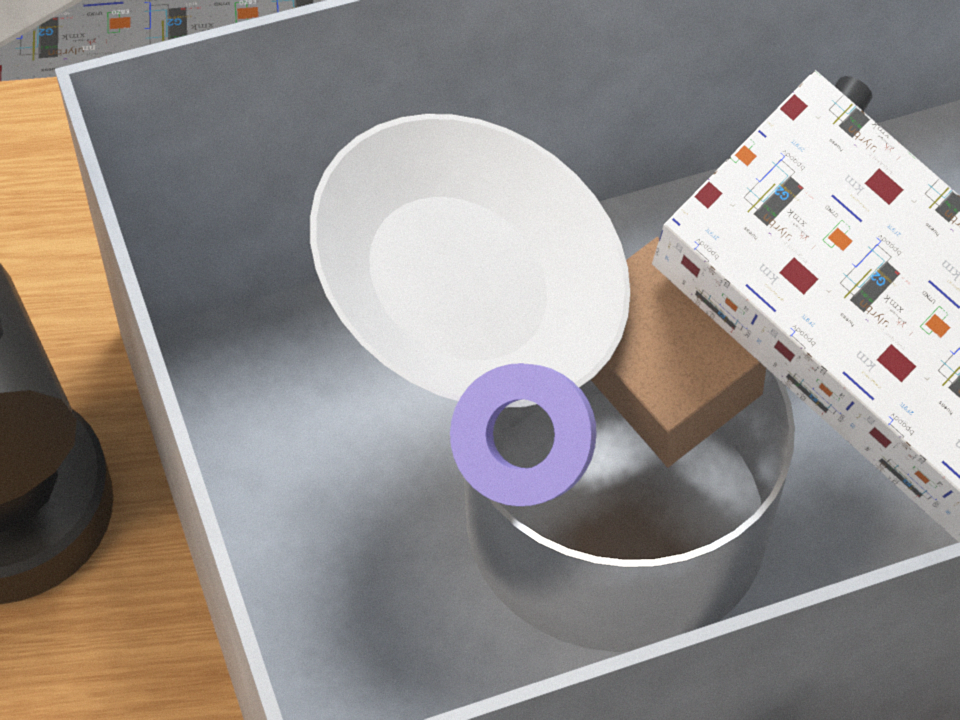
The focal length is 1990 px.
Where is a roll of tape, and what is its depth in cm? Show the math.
Position in the image: (484, 454)
Edge pixels: (450, 434), (596, 434)
Span in pixels = 596 - 450 = 146 px
Physical span ≈ 6.7 cm
Distance from the camera = focal length × physical span / span in pixels = 1990 × 6.7 / 146 = 91.3 cm
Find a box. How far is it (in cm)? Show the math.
Position in the image: (675, 366)
Edge pixels: (608, 398), (708, 315)
Span in pixels = √((708 - 608)² + (398 - 315)²) = 130 px
Physical span ≈ 6.9 cm
Distance from the camera = focal length × physical span / span in pixels = 1990 × 6.9 / 130 = 105.6 cm
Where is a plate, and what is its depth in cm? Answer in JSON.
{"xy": [467, 254], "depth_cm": 99.6}
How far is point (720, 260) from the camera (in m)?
0.922
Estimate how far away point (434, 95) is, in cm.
109.1
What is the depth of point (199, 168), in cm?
107.1
